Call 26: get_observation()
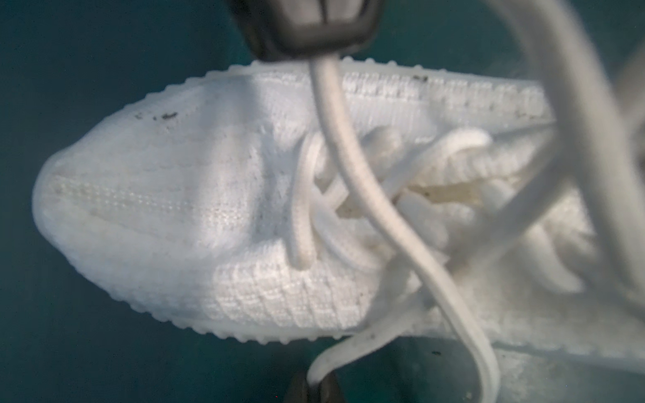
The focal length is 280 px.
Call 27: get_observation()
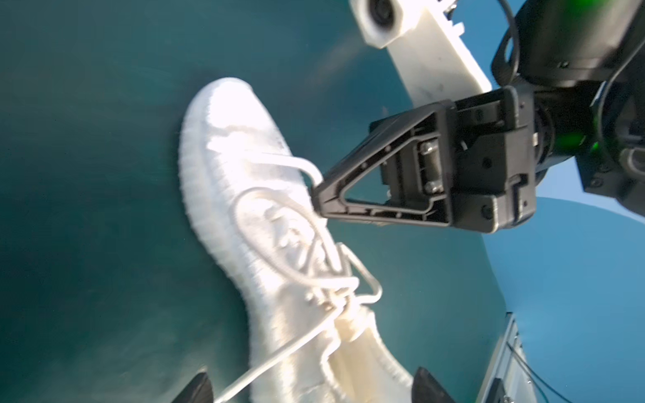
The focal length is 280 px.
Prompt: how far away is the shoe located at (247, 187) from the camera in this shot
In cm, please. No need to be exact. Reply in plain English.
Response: The distance from the camera to the shoe located at (247, 187) is 17 centimetres.

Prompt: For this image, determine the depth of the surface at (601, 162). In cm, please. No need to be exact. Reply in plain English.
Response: The distance between the lens and the surface at (601, 162) is 18 centimetres.

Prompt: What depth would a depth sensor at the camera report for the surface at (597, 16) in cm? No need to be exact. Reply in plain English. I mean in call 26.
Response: In camera coordinates, the surface at (597, 16) has a depth of 12 centimetres.

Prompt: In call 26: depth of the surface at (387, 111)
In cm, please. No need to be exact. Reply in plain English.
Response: The surface at (387, 111) sits 9 centimetres from the camera.

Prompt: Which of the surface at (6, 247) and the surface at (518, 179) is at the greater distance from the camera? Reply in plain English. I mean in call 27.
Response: Of the surface at (6, 247) and the surface at (518, 179), the more distant from the viewpoint is the surface at (518, 179).

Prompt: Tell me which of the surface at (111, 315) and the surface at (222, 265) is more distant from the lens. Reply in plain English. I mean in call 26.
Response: Ranking the surface at (111, 315) and the surface at (222, 265) by depth, the farther comes out as the surface at (111, 315).

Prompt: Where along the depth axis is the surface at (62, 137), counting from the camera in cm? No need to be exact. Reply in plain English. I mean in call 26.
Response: Measured from the camera, the surface at (62, 137) is 12 centimetres away.

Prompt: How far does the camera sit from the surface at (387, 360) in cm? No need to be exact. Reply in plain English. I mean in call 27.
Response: The range from the camera to the surface at (387, 360) is 16 centimetres.

